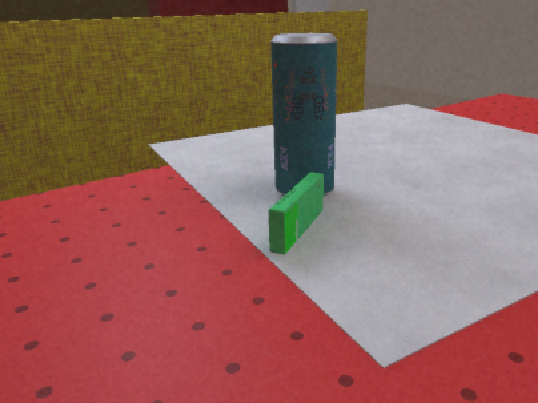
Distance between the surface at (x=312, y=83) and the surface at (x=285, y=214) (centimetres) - 11.4 cm
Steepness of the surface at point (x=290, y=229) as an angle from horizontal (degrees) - 90 deg
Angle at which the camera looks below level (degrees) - 24 deg
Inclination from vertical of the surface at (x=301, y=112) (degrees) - 0 deg
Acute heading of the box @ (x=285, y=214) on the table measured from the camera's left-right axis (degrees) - 64 deg
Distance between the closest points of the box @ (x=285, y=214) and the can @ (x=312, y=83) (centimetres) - 1.4 cm
